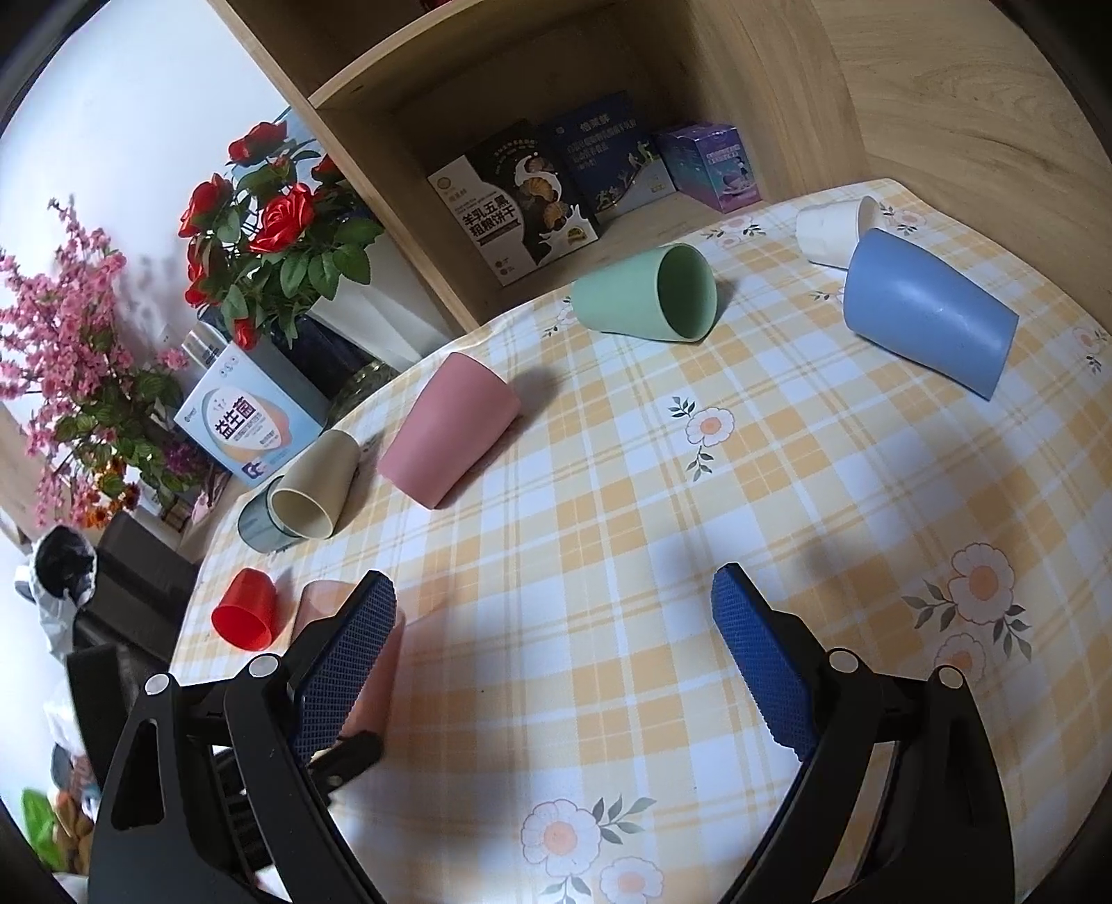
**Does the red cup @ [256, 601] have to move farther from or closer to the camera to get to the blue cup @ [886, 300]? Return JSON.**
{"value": "closer"}

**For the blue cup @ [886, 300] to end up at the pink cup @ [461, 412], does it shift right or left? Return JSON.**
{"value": "left"}

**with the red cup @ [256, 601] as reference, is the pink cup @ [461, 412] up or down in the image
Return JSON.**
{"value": "up"}

